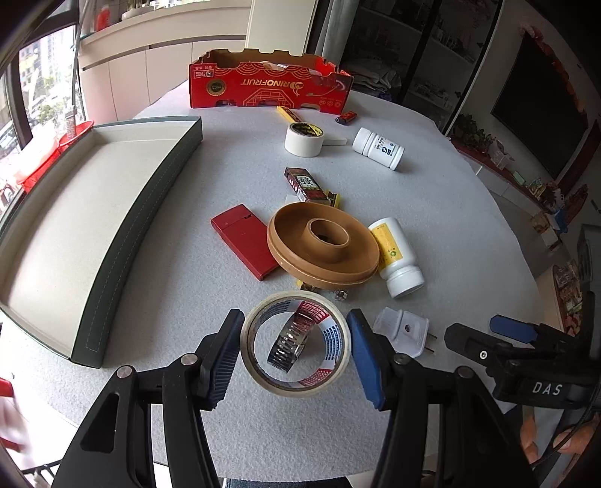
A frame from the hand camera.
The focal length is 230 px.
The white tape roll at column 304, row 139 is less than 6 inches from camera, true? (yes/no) no
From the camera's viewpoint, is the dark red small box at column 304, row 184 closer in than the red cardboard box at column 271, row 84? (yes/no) yes
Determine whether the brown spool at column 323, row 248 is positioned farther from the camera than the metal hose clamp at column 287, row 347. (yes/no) yes
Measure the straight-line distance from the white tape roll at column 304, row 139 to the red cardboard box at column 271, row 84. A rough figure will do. approx. 7 inches
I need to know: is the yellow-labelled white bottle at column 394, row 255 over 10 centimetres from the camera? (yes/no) yes
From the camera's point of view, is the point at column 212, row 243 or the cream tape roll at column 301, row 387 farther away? the point at column 212, row 243
